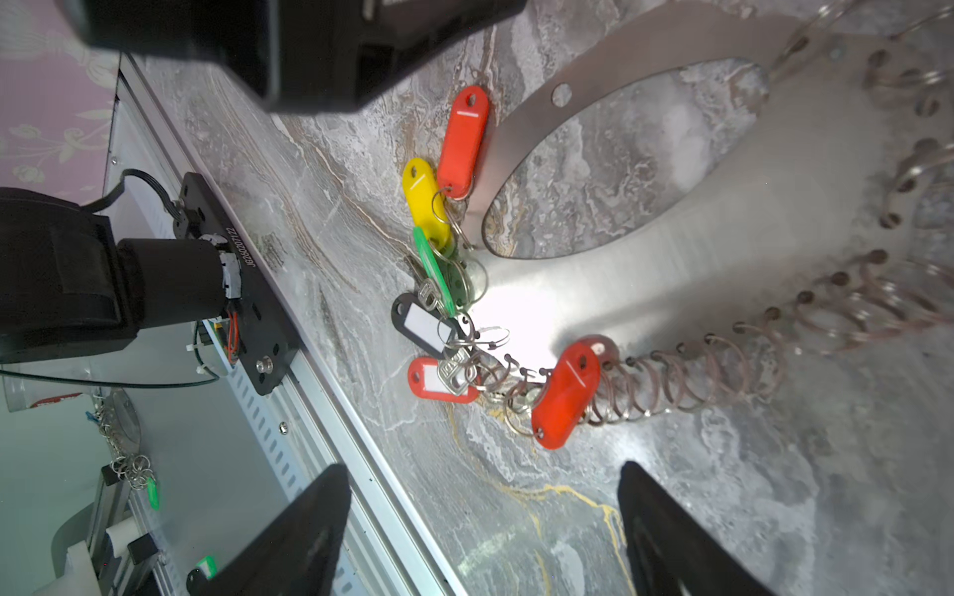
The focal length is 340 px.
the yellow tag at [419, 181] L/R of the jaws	Left
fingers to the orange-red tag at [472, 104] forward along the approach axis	12.1 cm
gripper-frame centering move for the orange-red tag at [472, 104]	0.1 cm to the left, 9.0 cm up
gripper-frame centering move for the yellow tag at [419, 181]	3.0 cm to the left, 5.6 cm up
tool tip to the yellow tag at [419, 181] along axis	12.2 cm
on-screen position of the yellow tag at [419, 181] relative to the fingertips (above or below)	Above
